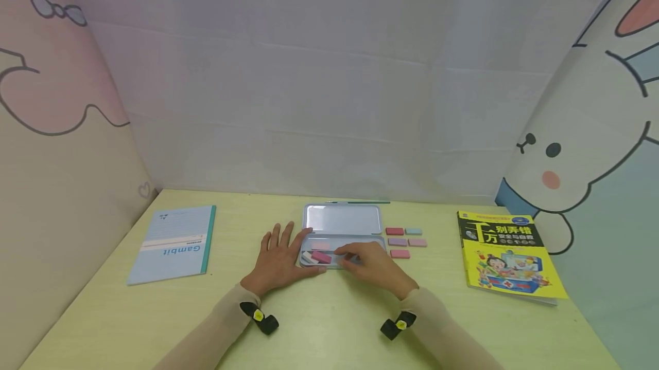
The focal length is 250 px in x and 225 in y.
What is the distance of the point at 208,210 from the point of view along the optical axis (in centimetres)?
63.5

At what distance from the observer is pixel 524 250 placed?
0.57 metres

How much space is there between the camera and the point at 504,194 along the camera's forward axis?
71.5 cm

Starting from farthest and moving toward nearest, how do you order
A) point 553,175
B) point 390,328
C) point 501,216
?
point 501,216 → point 553,175 → point 390,328

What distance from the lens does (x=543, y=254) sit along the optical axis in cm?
54.6

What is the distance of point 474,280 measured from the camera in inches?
20.88

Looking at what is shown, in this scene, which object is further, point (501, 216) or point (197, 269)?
point (501, 216)

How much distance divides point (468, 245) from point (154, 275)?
0.70 metres

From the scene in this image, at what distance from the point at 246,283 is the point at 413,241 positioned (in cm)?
39.5

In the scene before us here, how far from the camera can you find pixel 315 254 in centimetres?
54.7

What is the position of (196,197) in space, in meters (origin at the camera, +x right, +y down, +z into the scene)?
(-0.374, 0.038, 0.684)

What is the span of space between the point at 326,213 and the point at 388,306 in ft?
0.85

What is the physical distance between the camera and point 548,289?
497 mm

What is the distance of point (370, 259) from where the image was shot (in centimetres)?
44.5

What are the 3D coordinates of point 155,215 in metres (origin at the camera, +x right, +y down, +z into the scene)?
(-0.441, 0.085, 0.617)

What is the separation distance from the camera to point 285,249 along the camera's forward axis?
544 millimetres

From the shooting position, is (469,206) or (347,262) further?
(469,206)

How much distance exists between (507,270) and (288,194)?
56.7 cm

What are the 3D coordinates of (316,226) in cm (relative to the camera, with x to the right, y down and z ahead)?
(-3.6, 11.5, 61.1)

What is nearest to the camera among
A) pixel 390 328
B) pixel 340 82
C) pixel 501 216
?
pixel 390 328

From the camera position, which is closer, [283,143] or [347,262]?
[347,262]

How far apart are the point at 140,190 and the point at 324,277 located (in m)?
0.52

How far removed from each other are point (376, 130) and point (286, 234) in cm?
33.7
